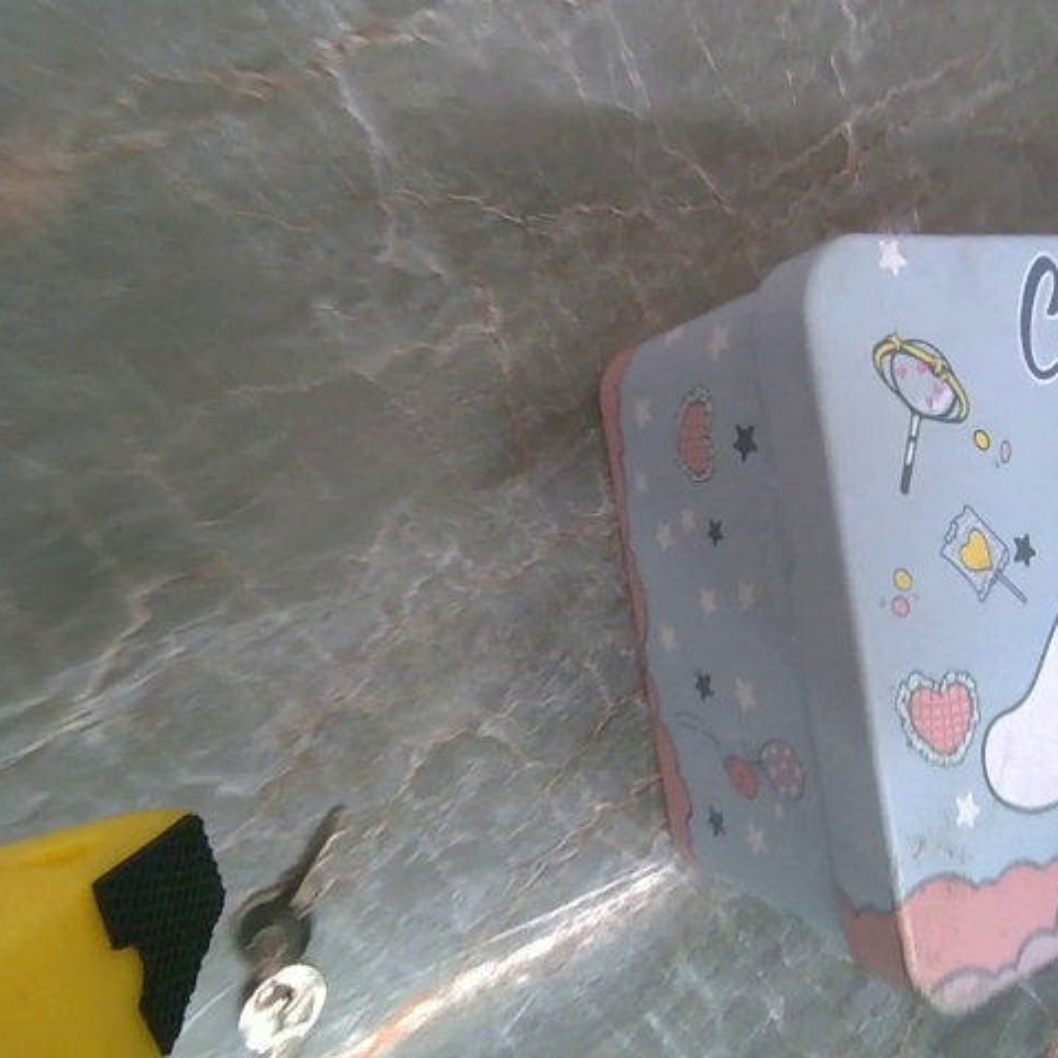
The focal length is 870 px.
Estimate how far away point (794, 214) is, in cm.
23.0
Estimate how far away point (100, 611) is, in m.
0.149
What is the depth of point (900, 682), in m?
0.138
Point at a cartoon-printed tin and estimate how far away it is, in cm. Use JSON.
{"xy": [981, 512], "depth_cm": 14.8}
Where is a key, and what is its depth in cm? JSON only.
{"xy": [276, 915], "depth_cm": 16.0}
